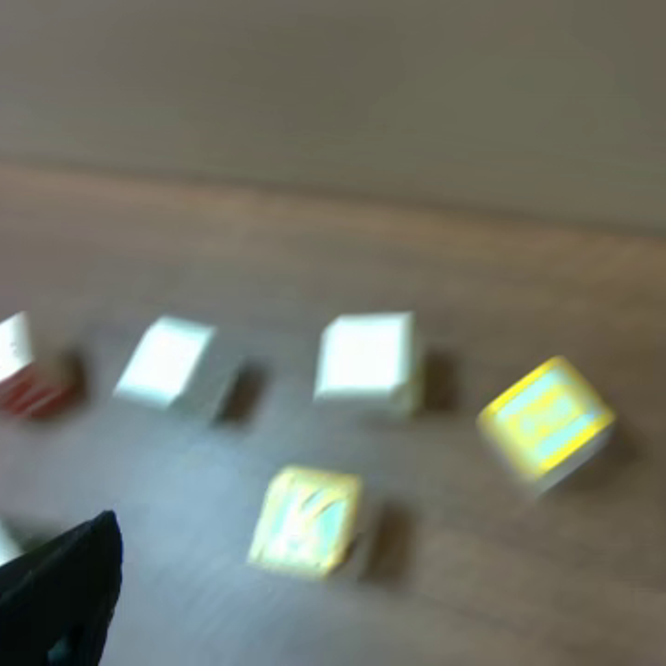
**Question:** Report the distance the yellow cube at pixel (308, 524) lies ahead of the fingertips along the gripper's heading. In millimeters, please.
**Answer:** 83 millimeters

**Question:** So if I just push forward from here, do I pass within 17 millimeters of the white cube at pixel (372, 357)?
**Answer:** no

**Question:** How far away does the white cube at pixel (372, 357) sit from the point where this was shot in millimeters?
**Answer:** 223 millimeters

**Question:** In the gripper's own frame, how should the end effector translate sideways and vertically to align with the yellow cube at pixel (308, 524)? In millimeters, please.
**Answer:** 35 millimeters left, then 71 millimeters down

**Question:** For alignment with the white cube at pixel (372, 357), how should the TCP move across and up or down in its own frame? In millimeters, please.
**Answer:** 15 millimeters left, then 31 millimeters down

